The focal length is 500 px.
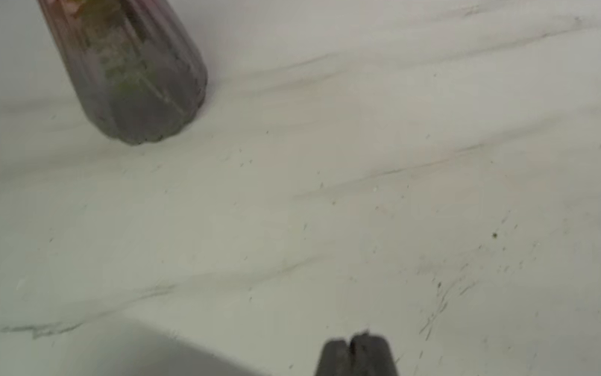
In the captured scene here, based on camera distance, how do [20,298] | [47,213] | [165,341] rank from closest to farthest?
[165,341], [20,298], [47,213]

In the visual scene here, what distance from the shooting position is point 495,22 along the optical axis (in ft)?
1.511

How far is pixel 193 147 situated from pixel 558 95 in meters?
0.317

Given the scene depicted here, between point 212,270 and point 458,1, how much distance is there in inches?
13.05

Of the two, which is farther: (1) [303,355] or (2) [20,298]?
(2) [20,298]

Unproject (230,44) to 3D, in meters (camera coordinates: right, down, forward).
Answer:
(-0.067, -0.134, 0.488)

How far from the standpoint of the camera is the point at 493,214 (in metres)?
0.375

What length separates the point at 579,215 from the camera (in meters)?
0.365

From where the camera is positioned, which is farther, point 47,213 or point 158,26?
point 47,213

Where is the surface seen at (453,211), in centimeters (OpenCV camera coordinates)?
(11.7, 1.4, 38.0)

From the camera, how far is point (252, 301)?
1.217ft

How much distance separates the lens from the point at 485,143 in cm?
40.2

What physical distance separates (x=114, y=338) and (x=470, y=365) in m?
0.233

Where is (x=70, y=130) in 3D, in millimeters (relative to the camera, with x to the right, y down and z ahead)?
(-198, -52, 461)

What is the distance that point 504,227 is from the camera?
369 mm

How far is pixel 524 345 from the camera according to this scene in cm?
33.3

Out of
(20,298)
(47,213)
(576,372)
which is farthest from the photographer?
(47,213)

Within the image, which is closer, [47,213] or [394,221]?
[394,221]

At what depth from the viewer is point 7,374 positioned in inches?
14.67

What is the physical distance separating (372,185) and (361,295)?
8.0 cm

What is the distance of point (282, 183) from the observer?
1.342ft

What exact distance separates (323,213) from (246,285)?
72 millimetres

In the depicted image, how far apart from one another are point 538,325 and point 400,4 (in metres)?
0.302
